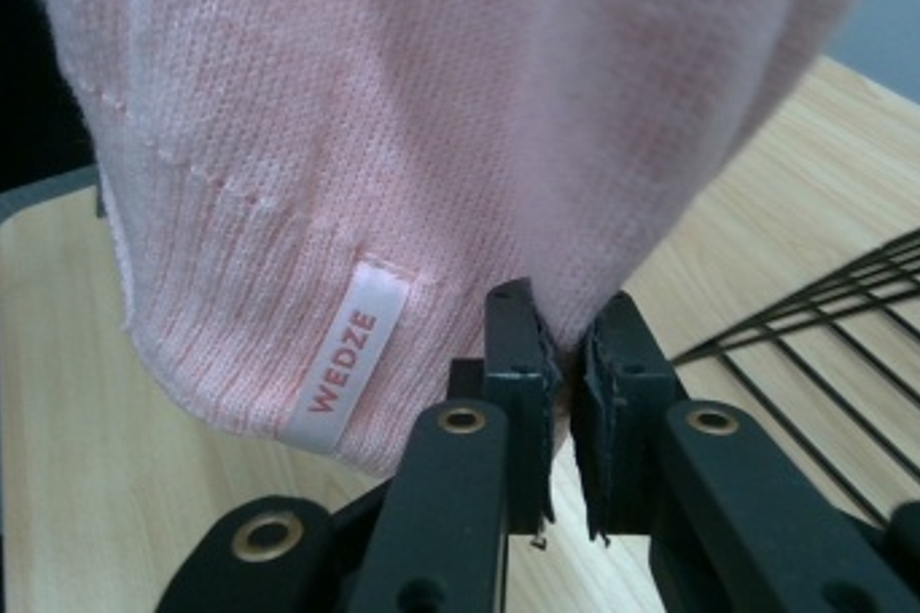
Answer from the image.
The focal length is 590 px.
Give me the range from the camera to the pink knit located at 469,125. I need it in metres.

0.097 metres

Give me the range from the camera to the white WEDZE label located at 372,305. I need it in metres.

0.122 metres

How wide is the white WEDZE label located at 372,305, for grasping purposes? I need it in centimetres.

1.2 centimetres

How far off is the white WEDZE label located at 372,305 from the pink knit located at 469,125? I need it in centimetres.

4.5 centimetres

